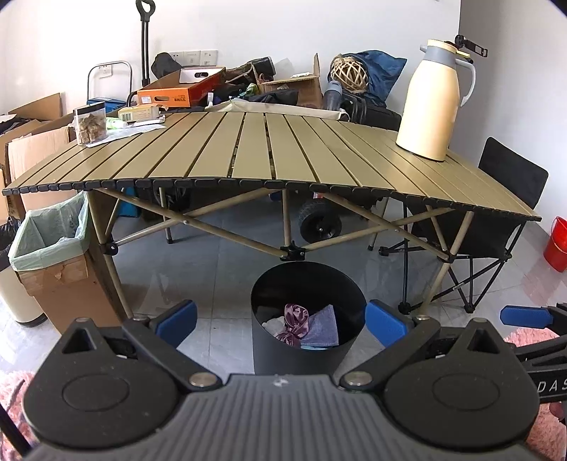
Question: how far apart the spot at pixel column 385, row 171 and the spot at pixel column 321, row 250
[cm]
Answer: around 63.9 cm

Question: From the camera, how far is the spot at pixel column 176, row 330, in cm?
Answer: around 10.5 cm

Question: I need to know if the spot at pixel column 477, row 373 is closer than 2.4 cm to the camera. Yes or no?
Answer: no

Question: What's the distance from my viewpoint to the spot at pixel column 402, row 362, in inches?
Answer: around 2.5 in

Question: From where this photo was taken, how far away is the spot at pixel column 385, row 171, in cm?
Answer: around 43.4 cm

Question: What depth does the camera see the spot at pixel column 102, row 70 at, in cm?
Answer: around 98.6 cm

